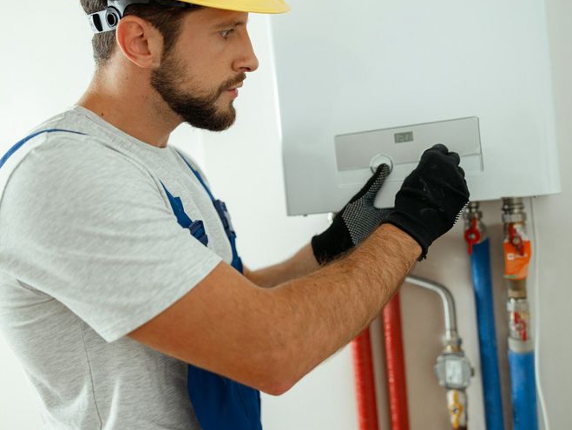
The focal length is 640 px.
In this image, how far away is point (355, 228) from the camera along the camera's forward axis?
1036 mm

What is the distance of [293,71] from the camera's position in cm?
107

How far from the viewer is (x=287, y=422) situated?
1.40 metres

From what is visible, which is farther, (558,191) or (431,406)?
(431,406)

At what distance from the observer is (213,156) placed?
1.42 meters

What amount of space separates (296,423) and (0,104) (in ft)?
3.50

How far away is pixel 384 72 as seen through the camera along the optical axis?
102 centimetres

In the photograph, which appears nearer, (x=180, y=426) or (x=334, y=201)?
(x=180, y=426)

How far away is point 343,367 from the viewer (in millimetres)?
1350

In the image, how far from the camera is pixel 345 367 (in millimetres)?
1348

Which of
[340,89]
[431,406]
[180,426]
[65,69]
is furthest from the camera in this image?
[65,69]

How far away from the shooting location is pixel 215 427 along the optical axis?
85 centimetres

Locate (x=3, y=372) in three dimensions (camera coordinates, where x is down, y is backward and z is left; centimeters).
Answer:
(41, -164, 73)

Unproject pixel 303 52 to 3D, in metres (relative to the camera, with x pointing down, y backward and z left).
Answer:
(-0.27, -1.06, -0.03)

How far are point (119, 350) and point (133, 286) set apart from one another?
0.16m

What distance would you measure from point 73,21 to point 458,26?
3.26 feet

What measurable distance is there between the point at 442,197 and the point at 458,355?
1.47ft

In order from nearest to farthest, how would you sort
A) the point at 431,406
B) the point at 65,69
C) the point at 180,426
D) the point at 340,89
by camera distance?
the point at 180,426 < the point at 340,89 < the point at 431,406 < the point at 65,69

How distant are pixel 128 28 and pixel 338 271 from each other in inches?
16.8

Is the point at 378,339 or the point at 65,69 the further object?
the point at 65,69

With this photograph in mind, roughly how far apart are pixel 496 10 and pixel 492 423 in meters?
0.75

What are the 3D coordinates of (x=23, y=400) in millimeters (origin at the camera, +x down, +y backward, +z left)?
(476, -1633, 674)

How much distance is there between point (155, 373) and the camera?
0.82m
